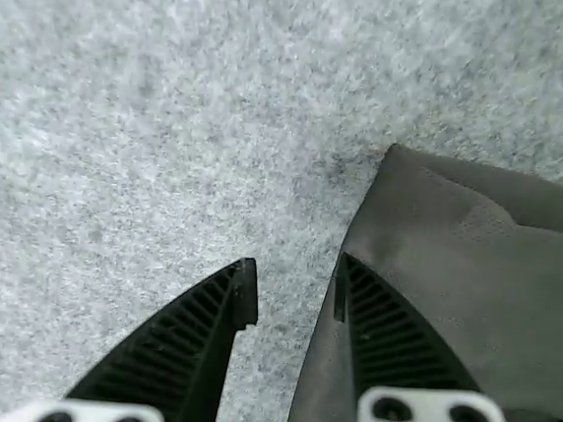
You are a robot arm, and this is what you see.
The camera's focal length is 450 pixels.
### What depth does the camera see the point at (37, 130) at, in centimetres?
14.8 centimetres.

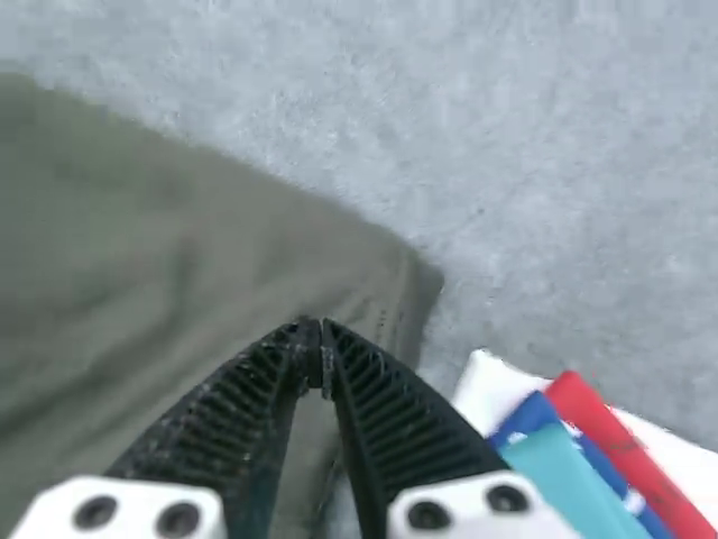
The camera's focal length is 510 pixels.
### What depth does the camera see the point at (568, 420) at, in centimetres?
20.6 centimetres.

